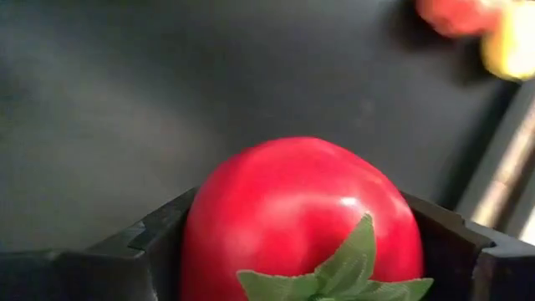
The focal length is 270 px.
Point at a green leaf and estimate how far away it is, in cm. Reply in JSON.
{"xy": [266, 288], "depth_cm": 5.8}
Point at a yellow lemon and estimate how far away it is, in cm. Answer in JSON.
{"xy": [507, 44], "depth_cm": 23.4}
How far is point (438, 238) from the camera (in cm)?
7.1
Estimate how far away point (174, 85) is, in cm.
23.4
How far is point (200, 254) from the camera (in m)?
0.069
